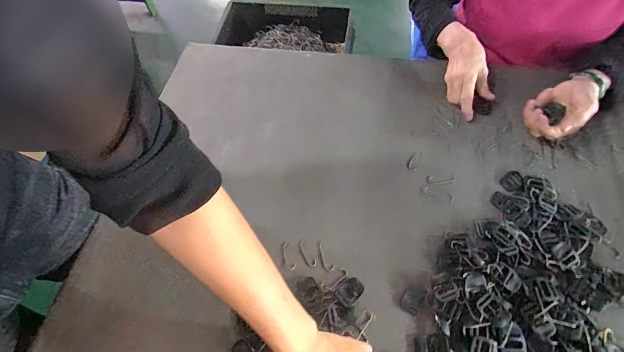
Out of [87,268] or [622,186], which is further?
[622,186]

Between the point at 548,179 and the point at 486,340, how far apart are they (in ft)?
0.93

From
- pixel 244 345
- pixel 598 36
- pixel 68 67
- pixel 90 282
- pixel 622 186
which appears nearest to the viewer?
pixel 68 67

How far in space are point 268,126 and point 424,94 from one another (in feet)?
0.97

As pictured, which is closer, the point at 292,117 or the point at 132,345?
the point at 132,345

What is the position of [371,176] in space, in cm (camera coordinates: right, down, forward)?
(9.9, 0.1, 56.2)

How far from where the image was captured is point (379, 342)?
0.42 m

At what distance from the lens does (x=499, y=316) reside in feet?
1.37

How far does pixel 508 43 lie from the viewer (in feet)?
2.56

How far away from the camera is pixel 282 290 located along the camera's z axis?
320 millimetres

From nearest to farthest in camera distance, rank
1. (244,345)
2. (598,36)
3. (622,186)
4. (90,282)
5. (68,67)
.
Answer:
(68,67)
(244,345)
(90,282)
(622,186)
(598,36)

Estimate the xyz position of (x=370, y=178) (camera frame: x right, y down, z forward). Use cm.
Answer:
(9.8, 0.4, 56.1)

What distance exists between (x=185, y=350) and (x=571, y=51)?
932 mm

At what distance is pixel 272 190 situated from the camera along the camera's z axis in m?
0.55

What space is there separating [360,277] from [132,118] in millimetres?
351

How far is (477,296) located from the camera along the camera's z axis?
0.43 metres

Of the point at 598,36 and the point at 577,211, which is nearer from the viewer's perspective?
the point at 577,211

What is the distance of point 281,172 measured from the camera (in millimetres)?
573

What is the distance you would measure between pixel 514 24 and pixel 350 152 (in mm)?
505

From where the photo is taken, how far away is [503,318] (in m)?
0.42

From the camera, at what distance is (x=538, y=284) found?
0.43m

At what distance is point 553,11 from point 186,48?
767 millimetres

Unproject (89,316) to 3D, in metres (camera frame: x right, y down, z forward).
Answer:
(-0.301, 0.190, 0.452)
